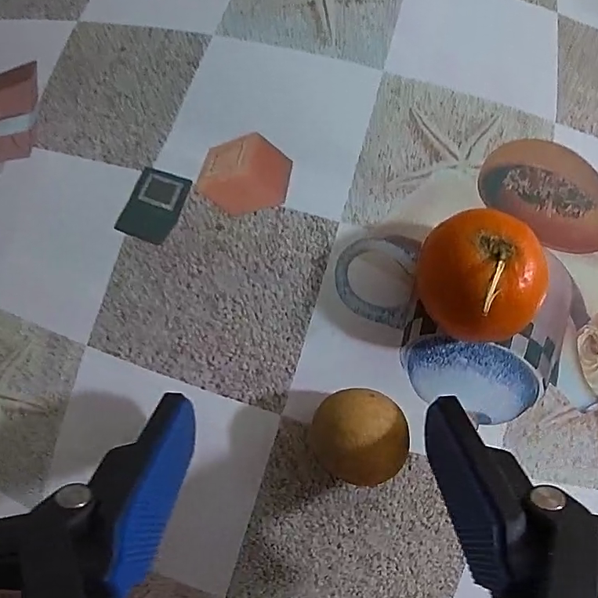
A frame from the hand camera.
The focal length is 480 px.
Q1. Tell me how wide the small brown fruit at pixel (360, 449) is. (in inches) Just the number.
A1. 1.0

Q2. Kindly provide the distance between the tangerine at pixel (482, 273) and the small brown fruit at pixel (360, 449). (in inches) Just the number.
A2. 2.1

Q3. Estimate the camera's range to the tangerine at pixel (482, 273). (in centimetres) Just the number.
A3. 11.4

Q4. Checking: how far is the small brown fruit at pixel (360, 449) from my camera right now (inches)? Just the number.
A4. 4.4

